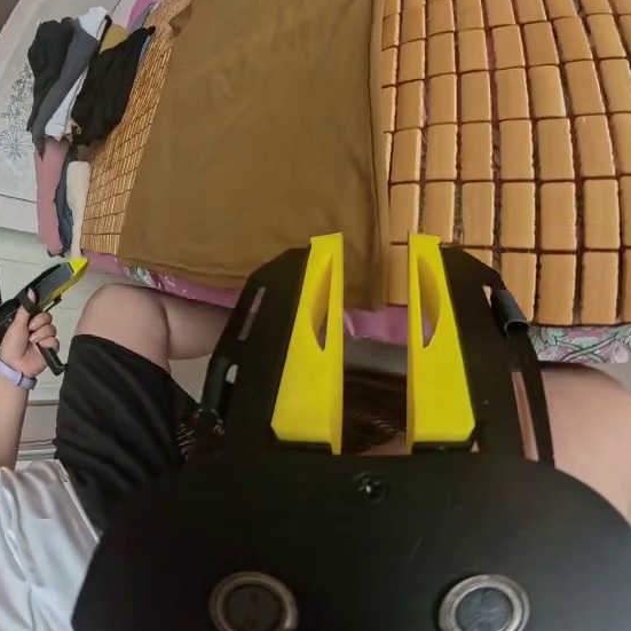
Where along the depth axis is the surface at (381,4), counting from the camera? 18.9 centimetres
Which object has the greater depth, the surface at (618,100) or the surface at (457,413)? the surface at (618,100)
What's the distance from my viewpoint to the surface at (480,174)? 16.3 centimetres
